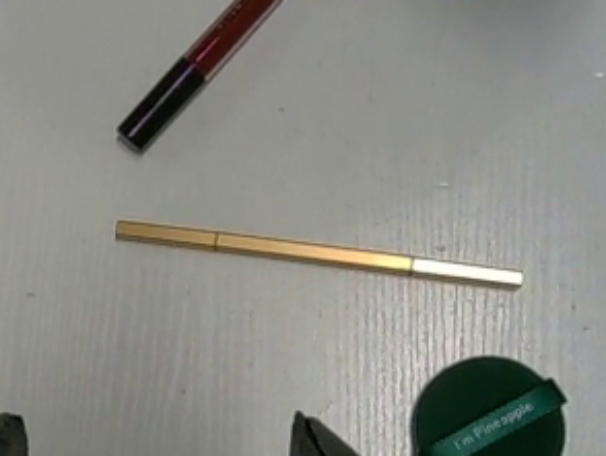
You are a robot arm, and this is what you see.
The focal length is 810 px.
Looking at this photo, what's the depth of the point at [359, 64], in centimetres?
33.6 centimetres.
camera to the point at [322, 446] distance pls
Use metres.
0.126 metres.
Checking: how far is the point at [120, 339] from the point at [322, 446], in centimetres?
19.3 centimetres.
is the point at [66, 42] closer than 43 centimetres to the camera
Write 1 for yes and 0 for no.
1
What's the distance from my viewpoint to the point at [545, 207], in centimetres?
31.9 centimetres.
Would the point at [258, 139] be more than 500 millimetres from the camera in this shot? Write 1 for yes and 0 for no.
0
